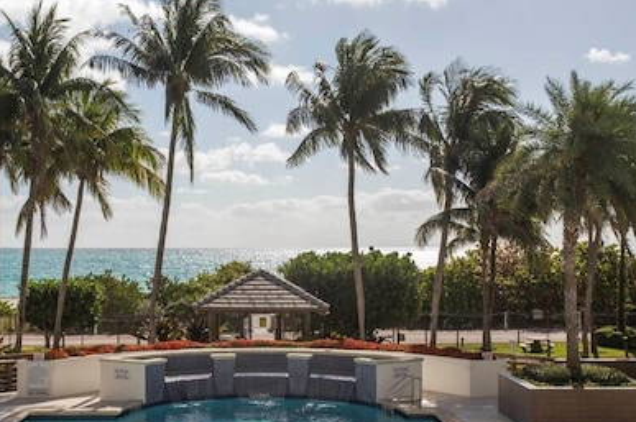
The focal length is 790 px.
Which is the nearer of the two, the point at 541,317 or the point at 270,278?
the point at 270,278

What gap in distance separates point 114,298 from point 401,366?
2158 centimetres

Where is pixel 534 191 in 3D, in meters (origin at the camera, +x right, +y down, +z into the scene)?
(4.67, -0.42, 17.61)

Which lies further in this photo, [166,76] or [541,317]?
[541,317]

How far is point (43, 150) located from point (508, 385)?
43.9 ft

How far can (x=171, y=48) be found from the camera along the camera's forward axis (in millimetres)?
23583

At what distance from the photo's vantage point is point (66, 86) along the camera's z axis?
21.8 meters

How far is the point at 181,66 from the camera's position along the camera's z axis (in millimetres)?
23436

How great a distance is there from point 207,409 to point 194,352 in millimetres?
2269

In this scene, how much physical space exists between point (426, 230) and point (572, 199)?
9.64 metres

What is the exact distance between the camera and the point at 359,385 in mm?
19499

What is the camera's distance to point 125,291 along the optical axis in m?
37.7

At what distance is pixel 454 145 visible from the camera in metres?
25.1

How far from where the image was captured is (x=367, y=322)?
106ft

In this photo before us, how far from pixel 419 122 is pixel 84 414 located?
1364 centimetres

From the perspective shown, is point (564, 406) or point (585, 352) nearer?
point (564, 406)

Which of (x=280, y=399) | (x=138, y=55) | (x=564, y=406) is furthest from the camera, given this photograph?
(x=138, y=55)

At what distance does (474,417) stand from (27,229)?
1354 cm

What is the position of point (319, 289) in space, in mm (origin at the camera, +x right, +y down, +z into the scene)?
(56, 3300, 33276)

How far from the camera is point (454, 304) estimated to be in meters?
39.2

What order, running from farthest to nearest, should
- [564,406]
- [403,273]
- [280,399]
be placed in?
[403,273] > [280,399] > [564,406]

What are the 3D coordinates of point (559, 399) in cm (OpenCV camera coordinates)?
(466, 366, 1569)

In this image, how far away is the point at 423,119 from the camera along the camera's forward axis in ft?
82.1
